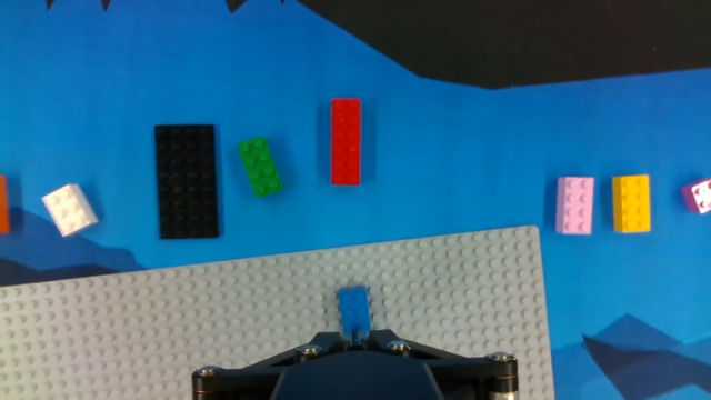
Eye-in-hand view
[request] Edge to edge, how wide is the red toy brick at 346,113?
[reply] Around 1.6cm
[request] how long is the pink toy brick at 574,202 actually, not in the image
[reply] Around 3.2cm
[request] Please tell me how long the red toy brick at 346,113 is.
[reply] Around 4.8cm
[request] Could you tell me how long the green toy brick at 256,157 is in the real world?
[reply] Around 3.2cm
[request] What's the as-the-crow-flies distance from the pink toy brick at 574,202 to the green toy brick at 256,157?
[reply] Around 18.2cm
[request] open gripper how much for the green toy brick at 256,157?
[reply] Around 1.6cm
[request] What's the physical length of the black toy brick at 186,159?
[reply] Around 6.3cm
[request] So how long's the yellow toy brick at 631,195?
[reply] Around 3.2cm
